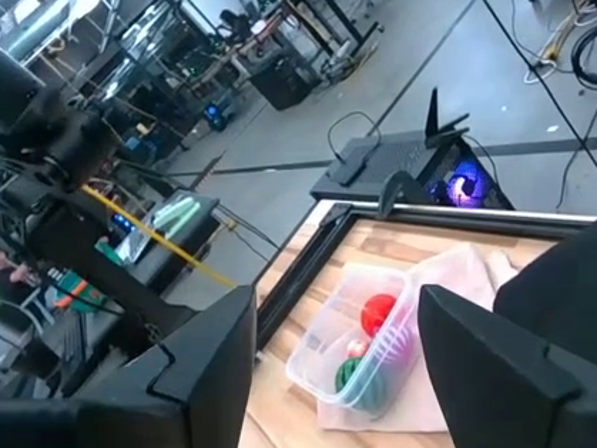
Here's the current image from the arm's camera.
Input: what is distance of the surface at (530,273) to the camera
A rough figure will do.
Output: Approximately 0.3m.
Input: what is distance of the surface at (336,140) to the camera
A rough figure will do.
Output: Approximately 3.7m.
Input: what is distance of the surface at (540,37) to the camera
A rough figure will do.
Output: Approximately 2.6m.
